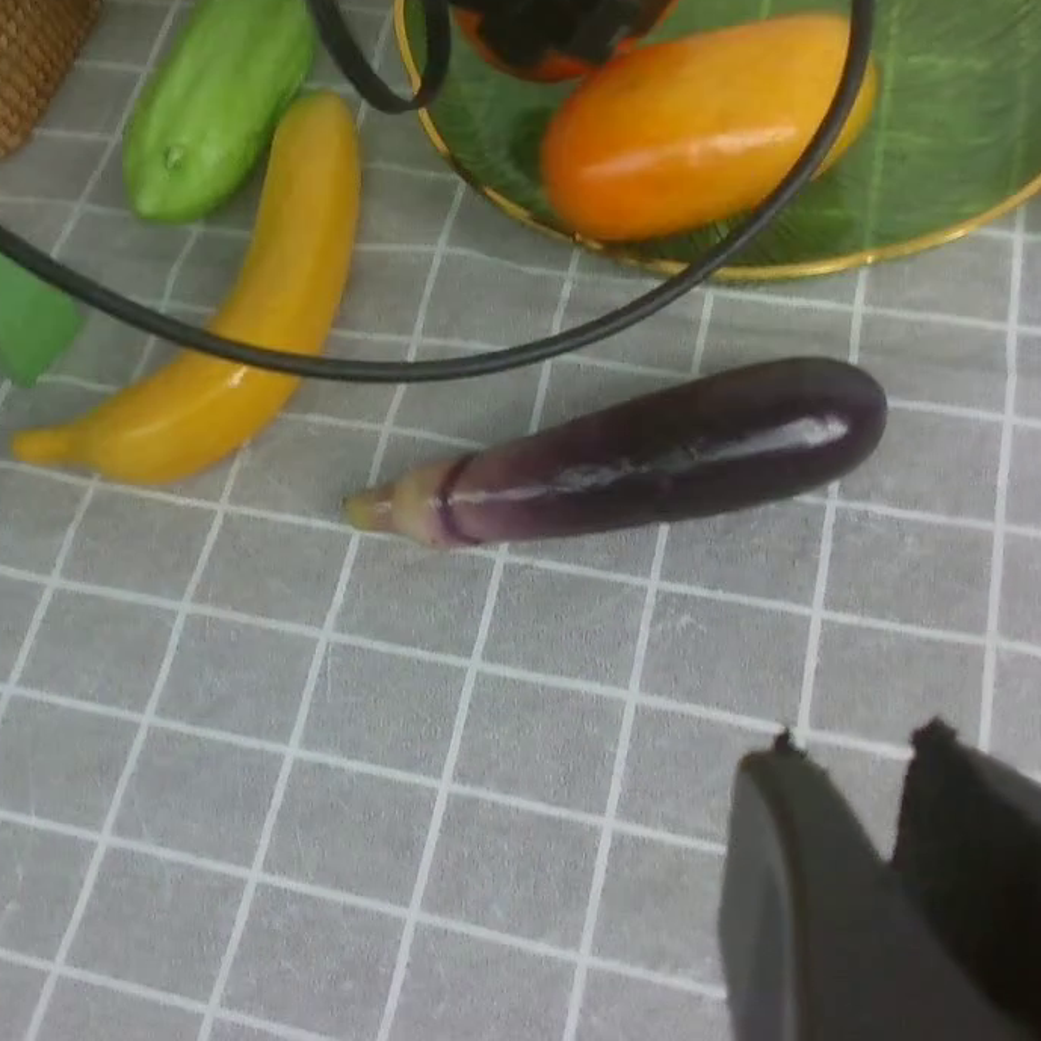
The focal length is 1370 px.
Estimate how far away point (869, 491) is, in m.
0.44
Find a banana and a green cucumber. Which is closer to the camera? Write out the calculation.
Banana: pixel (180, 419), depth ≈ 45.8 cm
Green cucumber: pixel (227, 79), depth ≈ 51.1 cm
Depths: 45.8 < 51.1
Closer to the camera: banana
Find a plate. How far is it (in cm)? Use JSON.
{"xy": [1007, 26], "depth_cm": 51.0}
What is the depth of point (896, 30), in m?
0.53
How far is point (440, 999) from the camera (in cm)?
38.2
